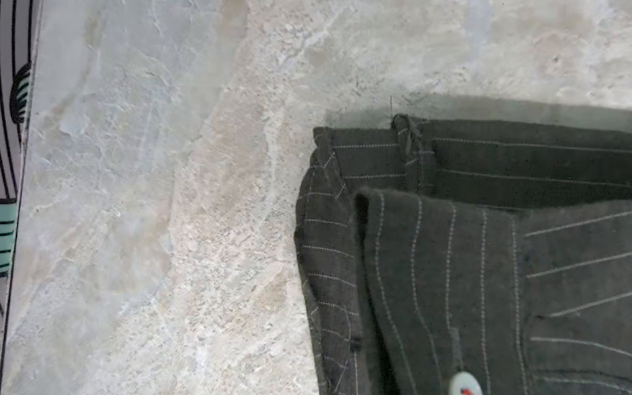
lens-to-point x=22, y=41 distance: 288 mm
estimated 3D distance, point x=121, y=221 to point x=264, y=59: 106 mm
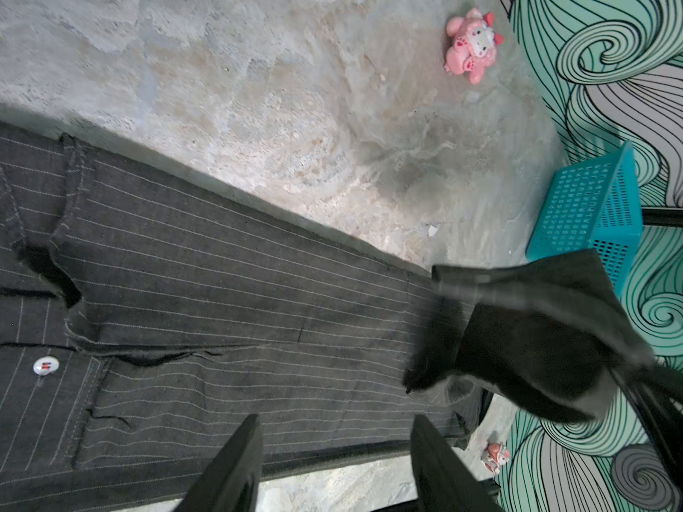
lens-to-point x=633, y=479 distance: 610 mm
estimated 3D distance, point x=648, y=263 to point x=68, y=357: 1057 mm
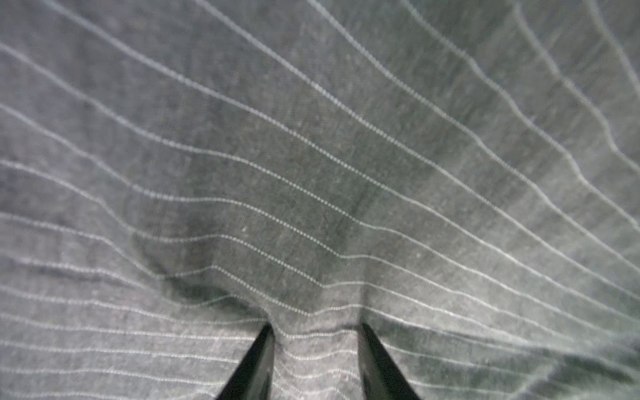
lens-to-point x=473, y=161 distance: 70 mm
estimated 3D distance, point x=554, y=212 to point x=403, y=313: 66 mm
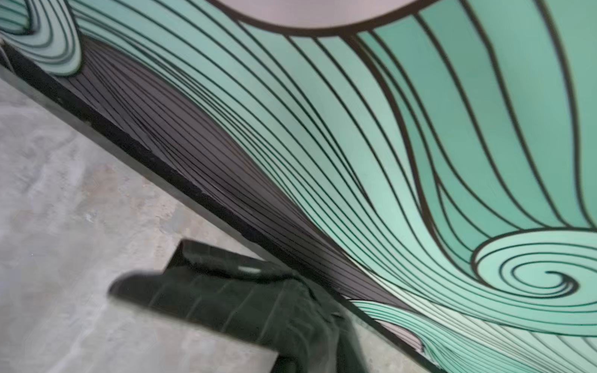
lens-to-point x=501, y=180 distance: 118 mm
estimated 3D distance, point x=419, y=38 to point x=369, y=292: 250 mm
